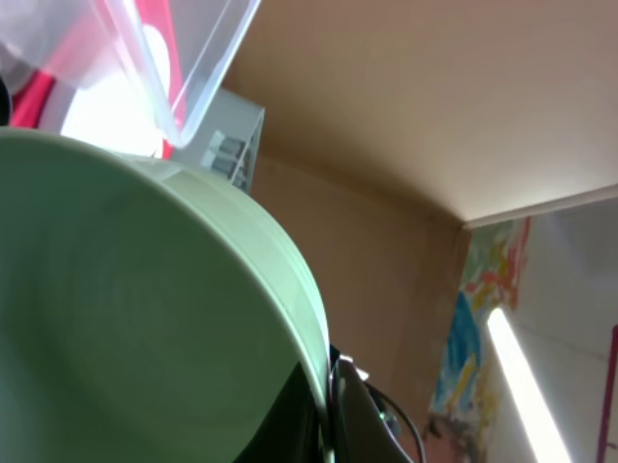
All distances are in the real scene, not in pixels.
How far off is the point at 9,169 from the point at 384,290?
3.868 ft

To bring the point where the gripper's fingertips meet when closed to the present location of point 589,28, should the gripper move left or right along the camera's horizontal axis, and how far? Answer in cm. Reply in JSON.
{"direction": "right", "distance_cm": 32.1}

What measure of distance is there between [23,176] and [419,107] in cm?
70.8

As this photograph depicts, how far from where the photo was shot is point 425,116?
0.747m

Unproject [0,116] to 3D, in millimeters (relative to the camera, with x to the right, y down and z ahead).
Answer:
(-133, -50, 186)

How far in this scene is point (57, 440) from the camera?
13.1cm

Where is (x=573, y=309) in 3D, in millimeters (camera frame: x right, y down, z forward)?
(811, 239, 1235)

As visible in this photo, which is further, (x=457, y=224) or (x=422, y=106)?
(x=457, y=224)

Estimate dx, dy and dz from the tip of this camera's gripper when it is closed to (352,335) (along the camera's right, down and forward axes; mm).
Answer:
(122, 265, 1105)

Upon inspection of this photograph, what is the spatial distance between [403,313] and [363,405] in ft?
3.971

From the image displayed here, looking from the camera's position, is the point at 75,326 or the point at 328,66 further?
the point at 328,66

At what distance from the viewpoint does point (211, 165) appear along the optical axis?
57.9cm

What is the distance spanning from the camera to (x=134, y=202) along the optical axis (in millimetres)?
121

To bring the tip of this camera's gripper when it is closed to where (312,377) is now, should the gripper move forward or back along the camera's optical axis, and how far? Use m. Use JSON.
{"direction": "back", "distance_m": 0.021}

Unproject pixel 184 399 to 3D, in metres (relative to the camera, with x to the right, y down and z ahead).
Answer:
(-0.042, 0.057, 0.142)

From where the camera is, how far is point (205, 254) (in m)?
0.127

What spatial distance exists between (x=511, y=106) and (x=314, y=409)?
27.12 inches

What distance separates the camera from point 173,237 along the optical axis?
12.7cm

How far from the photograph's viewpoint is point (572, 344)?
122.7 centimetres

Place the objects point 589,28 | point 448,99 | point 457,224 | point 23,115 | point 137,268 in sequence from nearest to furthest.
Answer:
point 137,268 < point 23,115 < point 589,28 < point 448,99 < point 457,224

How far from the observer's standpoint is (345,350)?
3.921ft

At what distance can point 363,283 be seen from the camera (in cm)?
121.9

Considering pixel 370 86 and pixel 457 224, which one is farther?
pixel 457 224

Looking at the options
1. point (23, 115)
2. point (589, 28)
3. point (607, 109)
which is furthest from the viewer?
point (607, 109)

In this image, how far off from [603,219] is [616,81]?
0.853m

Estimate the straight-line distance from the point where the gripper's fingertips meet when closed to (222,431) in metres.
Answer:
0.065

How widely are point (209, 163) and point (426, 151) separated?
0.480m
